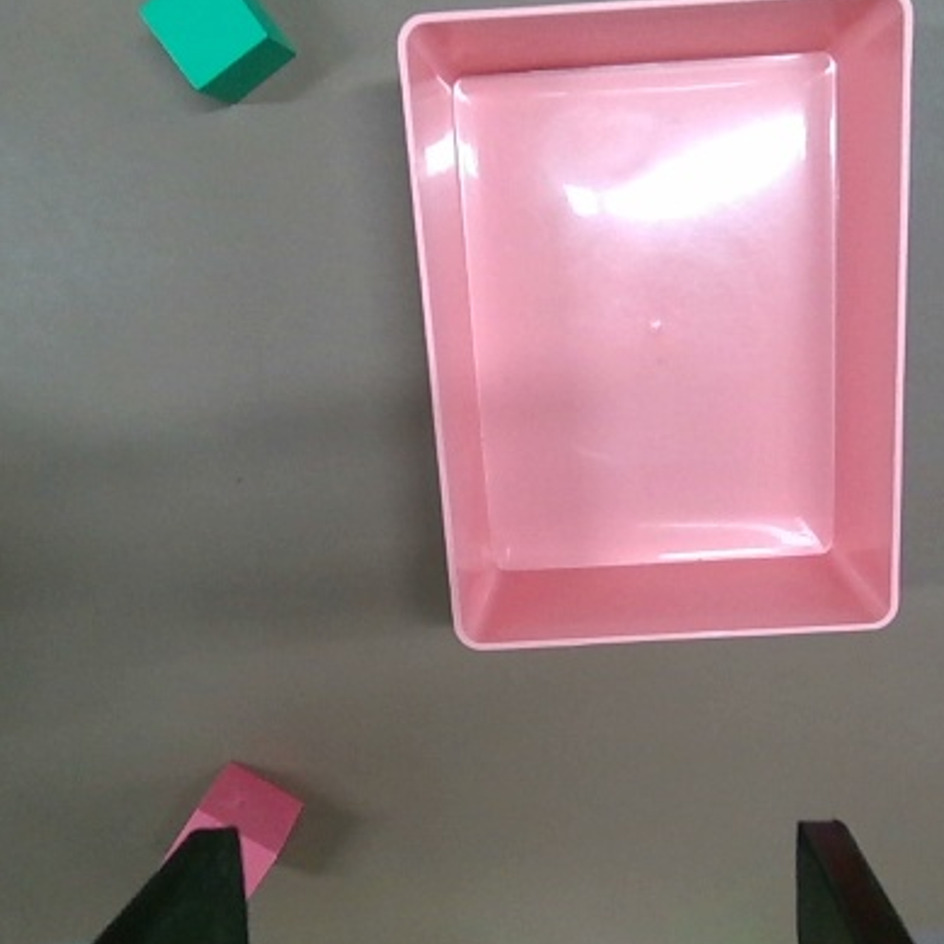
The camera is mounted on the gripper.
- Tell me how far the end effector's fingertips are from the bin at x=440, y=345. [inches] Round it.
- approximately 14 inches
